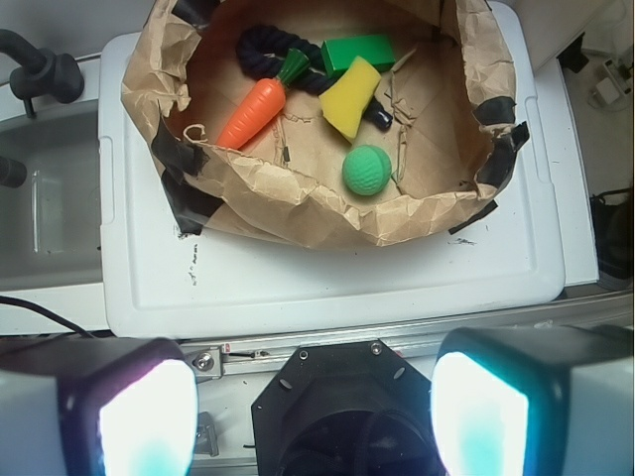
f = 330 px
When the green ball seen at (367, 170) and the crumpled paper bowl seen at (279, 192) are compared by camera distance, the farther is the green ball.
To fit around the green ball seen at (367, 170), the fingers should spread 1.6 in.
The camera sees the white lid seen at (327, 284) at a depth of 11.0 in.
